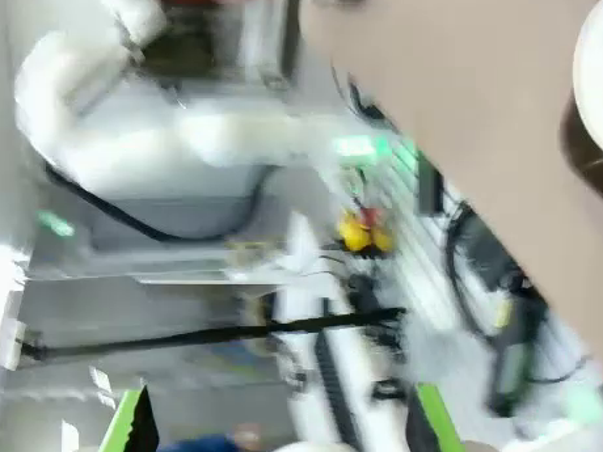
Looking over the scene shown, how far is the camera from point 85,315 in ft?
11.822

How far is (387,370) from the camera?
37.89 inches

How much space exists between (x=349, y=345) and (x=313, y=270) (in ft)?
0.815

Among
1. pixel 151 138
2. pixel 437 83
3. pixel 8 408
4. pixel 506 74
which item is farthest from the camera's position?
pixel 8 408

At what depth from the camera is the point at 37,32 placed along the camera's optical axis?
3537 millimetres

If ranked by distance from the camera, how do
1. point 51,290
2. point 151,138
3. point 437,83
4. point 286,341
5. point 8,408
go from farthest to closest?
1. point 51,290
2. point 8,408
3. point 286,341
4. point 151,138
5. point 437,83

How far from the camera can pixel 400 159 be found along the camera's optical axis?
0.919m

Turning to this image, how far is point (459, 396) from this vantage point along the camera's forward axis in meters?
0.736

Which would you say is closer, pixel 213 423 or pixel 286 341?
pixel 286 341

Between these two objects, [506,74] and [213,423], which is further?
[213,423]

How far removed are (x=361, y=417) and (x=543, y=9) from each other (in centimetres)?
85.2

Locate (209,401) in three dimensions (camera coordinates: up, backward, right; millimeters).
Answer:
(-1504, -3841, -788)

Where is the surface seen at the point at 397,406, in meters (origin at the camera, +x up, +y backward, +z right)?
(-0.356, -0.887, 0.196)

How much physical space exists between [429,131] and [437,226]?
0.927ft

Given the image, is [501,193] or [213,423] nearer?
[501,193]

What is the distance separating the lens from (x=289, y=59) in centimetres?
428.3

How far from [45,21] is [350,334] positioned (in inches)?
155.69

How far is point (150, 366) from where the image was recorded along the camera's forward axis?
4.011m

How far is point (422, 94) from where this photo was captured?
57.5cm

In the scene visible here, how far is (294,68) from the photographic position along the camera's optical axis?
13.588 feet

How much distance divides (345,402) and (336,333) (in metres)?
0.176

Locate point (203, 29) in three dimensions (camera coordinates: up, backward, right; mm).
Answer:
(1812, -4052, -866)

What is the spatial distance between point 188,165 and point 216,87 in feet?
11.944
